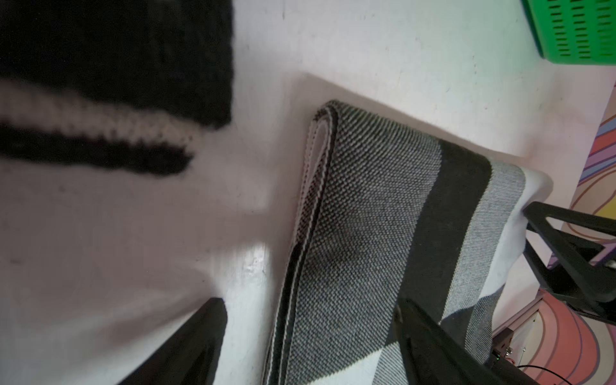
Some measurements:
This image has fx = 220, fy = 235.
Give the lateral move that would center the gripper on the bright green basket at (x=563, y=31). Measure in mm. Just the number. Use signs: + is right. 205
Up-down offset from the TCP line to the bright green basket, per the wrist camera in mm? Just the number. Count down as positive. -116
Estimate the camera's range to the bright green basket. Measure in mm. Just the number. 172
